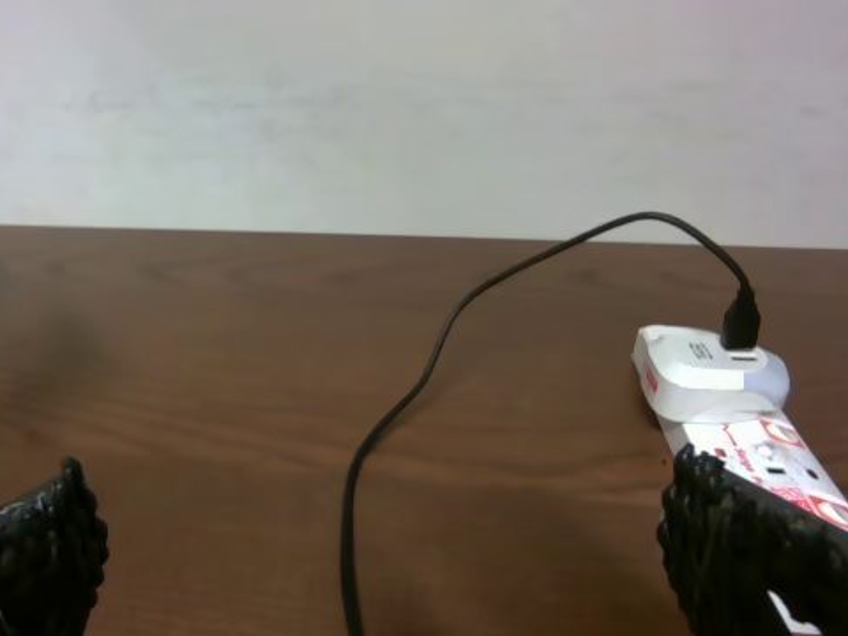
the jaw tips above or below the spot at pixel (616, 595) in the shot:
above
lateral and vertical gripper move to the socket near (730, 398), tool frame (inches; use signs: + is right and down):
[+7.5, +3.8]
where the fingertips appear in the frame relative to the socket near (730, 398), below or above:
below
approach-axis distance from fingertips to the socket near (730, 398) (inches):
7.4
